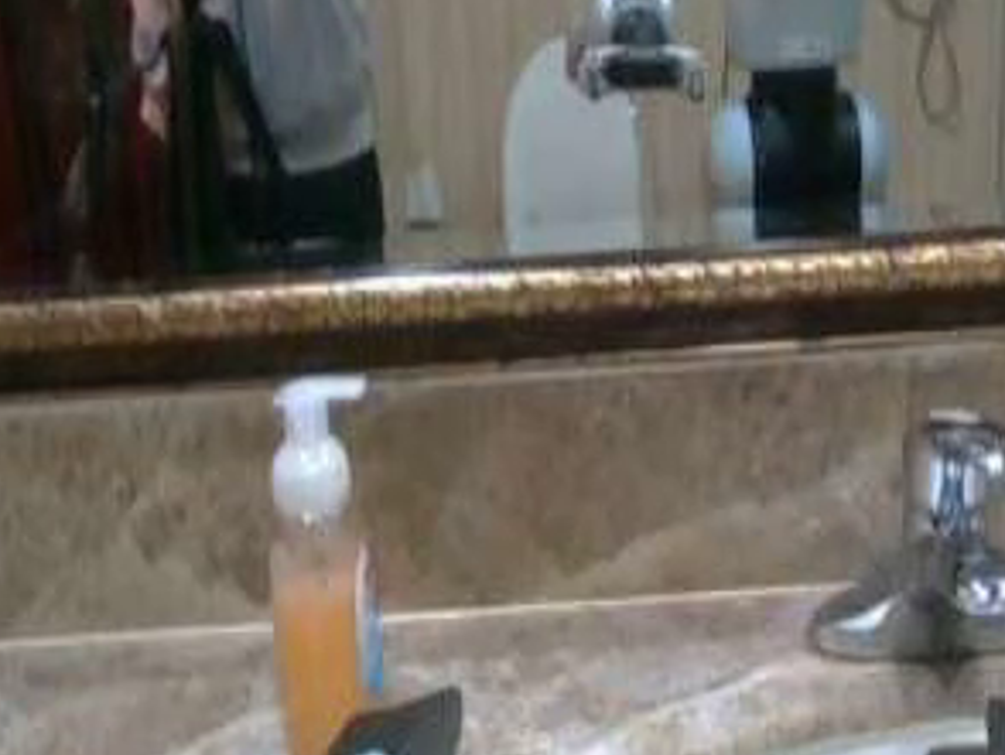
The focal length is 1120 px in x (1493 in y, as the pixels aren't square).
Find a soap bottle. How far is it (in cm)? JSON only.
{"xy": [319, 558], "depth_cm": 56.8}
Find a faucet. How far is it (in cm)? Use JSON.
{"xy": [948, 599], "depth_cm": 66.1}
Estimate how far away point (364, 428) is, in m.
0.70
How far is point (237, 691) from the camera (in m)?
0.62
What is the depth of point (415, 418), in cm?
70.4
